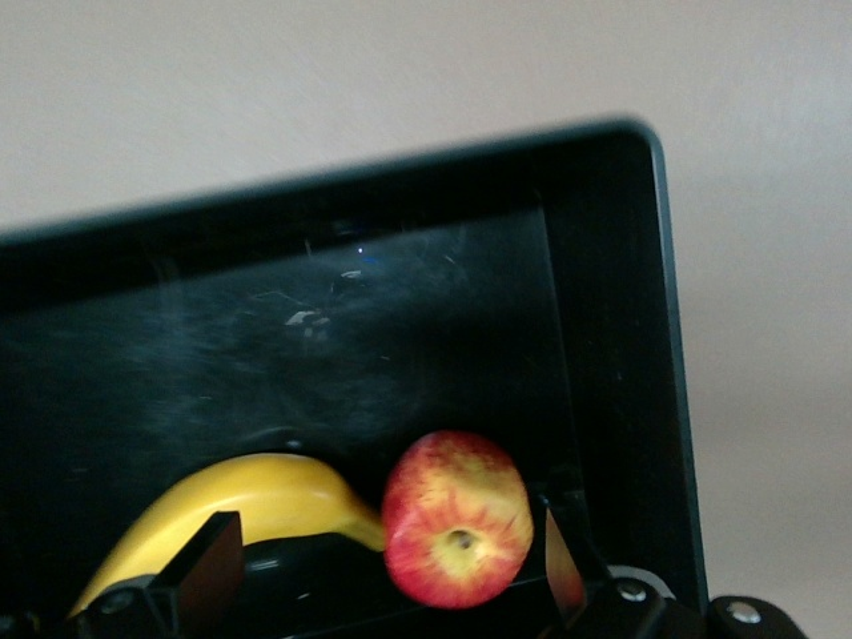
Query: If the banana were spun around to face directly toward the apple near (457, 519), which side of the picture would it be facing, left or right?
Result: right
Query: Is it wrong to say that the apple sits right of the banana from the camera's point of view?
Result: no
